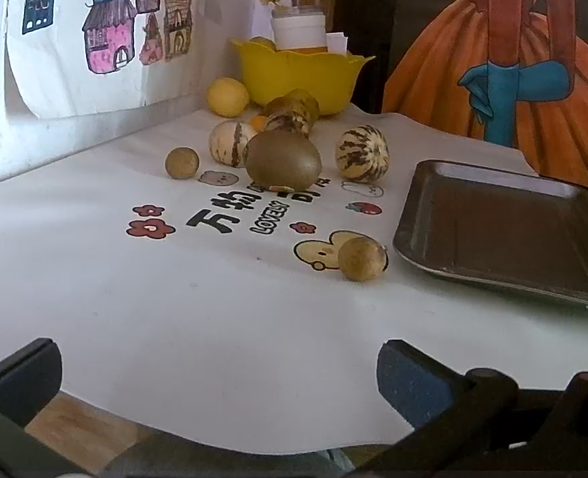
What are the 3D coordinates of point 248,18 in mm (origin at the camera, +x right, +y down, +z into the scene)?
(-69, -372, 776)

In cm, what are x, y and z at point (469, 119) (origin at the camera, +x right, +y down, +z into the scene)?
(38.8, -25.5, 101.2)

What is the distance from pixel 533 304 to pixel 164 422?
23.7cm

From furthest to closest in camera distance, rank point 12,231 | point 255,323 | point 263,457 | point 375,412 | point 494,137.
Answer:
point 494,137
point 12,231
point 255,323
point 375,412
point 263,457

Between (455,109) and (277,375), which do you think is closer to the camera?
(277,375)

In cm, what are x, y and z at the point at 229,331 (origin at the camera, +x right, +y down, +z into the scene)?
(-2.9, 4.3, 22.7)

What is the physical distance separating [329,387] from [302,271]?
0.333 feet

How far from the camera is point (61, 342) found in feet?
0.64

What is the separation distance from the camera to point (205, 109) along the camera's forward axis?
69.0 centimetres

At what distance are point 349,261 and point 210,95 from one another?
17.54 inches

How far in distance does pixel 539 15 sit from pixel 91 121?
36.44 inches

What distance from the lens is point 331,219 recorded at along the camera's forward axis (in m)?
0.37

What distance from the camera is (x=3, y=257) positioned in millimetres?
241

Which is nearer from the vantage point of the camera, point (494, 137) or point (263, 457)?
point (263, 457)

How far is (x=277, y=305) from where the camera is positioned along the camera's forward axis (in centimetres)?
25.3

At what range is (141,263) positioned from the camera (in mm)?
268

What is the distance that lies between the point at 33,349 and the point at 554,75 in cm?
110.0

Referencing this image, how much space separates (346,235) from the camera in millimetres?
351

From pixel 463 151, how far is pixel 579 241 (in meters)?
0.31

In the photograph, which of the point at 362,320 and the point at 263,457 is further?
the point at 362,320

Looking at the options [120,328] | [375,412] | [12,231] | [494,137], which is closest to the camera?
[375,412]

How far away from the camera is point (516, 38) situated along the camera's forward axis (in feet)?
3.01

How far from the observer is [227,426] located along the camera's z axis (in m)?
0.17
